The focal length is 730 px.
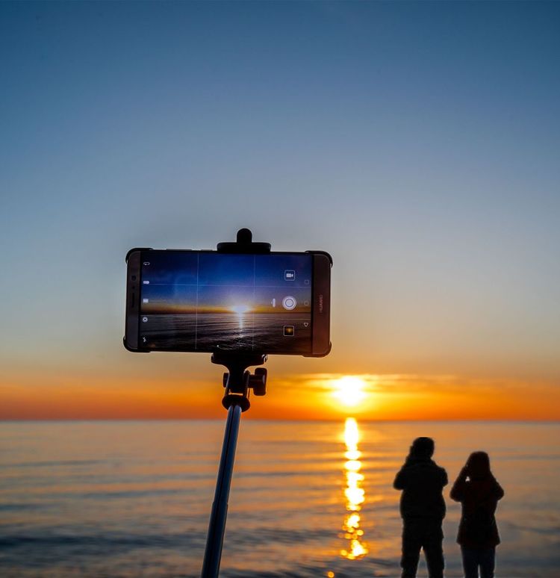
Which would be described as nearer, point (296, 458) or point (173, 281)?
point (173, 281)

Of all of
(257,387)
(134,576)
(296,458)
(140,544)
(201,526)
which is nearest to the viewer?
(257,387)

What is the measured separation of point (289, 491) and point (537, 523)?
15.0m

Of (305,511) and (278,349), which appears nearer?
(278,349)

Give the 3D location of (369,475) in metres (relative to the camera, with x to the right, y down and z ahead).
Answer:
(6.53, 13.63, 53.09)

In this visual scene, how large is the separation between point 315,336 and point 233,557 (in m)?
20.1

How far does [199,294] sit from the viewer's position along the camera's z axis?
2.98 metres

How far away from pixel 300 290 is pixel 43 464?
2394 inches

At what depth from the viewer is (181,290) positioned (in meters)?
2.99

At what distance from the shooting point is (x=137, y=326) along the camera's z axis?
2.99m

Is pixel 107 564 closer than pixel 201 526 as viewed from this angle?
Yes

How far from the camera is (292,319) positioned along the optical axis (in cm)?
297

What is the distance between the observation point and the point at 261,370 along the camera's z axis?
115 inches

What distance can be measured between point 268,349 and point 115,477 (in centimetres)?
4854

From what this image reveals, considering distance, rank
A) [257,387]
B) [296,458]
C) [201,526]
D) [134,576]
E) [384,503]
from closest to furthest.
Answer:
[257,387], [134,576], [201,526], [384,503], [296,458]

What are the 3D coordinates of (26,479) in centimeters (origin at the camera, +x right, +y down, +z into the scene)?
(-1639, 1228, 4691)

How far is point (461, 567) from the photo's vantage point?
20.0 meters

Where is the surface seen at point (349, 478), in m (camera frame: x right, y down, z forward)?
(4.72, 12.94, 49.59)

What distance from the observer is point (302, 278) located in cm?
301

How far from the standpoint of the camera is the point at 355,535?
26625mm

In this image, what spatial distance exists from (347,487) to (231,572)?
25610 mm

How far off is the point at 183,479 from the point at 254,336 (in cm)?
4674

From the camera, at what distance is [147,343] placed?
117 inches
